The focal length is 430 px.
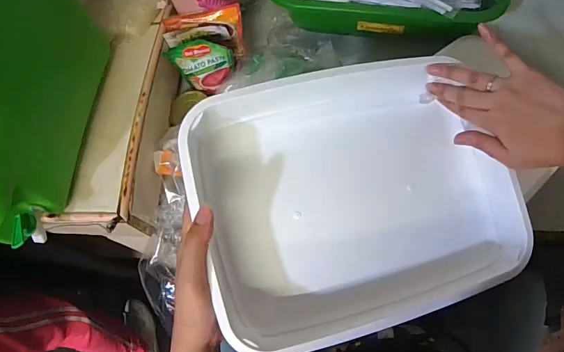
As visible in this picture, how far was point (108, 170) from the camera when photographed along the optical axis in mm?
542

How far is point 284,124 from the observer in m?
0.420

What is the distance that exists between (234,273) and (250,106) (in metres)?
0.161

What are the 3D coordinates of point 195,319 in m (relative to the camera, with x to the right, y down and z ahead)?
(-0.074, 0.116, 0.334)

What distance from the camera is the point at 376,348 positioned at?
473 millimetres

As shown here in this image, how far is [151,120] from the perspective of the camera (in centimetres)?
59.0

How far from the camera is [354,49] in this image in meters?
0.675

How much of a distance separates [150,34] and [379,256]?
466 millimetres

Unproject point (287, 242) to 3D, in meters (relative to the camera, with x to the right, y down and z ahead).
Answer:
(0.005, 0.063, 0.405)

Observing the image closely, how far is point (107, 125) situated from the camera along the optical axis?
56.5 cm

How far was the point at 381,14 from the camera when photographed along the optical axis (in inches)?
23.37

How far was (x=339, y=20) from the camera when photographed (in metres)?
0.641

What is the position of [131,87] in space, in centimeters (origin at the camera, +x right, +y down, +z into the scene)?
(-21.8, -12.9, 57.8)

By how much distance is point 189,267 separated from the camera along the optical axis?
334 mm
